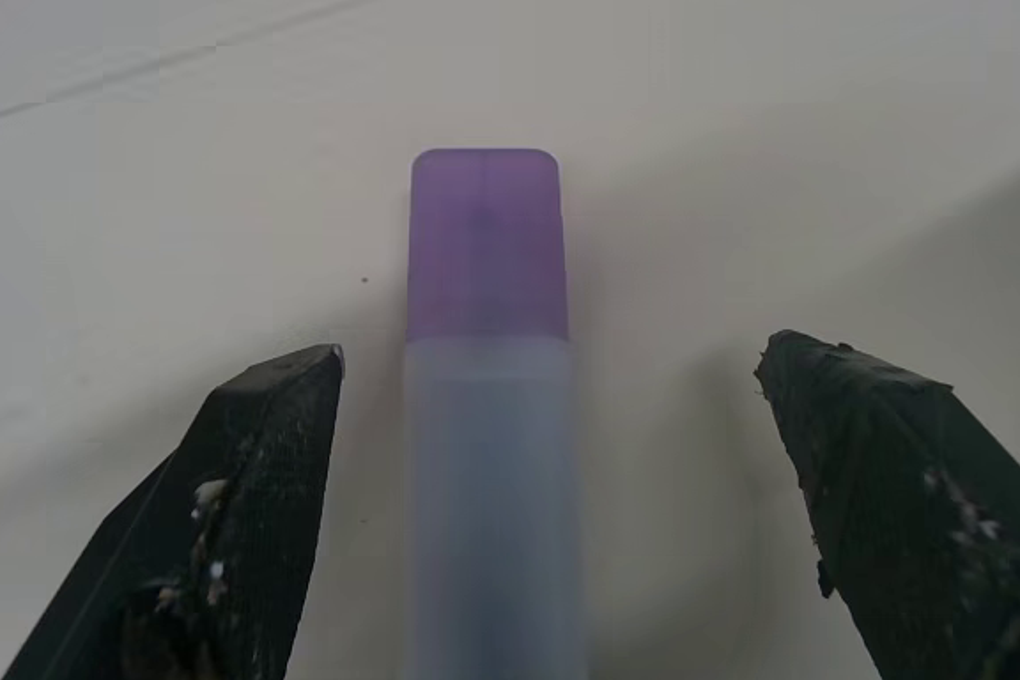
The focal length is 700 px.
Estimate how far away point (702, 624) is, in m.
0.10
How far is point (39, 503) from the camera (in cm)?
11.1
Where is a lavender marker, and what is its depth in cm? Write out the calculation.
Position in the image: (484, 406)
Opposite edges: (406, 437), (572, 437)
Size in pixels = 572 - 406 = 166 px
True size ~ 2.4 cm
Distance = focal length * true size / size in pixels = 700 * 2.4 / 166 = 10.1 cm
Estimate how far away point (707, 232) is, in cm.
13.0
